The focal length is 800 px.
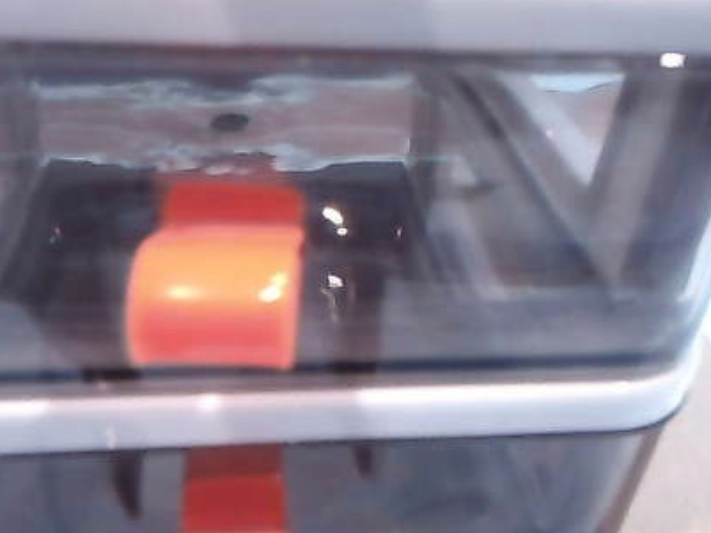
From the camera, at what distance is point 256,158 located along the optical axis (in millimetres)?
94

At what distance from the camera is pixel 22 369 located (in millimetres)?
99

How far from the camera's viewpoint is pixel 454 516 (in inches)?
4.99

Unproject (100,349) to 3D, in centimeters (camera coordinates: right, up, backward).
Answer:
(-3.2, -1.1, -10.0)

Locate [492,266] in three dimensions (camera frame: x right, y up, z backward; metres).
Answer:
(0.018, 0.000, -0.105)

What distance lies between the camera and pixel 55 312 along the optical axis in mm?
97

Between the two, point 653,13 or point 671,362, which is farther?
point 671,362

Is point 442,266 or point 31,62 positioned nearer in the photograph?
point 31,62

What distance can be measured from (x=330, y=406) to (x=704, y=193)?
0.055 meters

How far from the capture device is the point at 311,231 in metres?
0.100

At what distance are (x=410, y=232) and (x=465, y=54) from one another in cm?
2.3

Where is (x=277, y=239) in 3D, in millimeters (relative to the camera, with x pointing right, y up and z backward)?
(-9, 3, -91)

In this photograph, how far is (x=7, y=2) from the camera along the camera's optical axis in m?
0.078

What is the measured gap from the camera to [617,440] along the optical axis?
121 mm

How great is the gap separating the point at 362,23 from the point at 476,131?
0.064ft

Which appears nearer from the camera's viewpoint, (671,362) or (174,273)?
(174,273)

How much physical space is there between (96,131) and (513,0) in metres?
0.047

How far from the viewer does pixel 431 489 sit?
123mm

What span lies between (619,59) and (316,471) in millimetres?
69

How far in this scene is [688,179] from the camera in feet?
0.335

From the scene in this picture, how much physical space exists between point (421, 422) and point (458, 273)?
0.022m
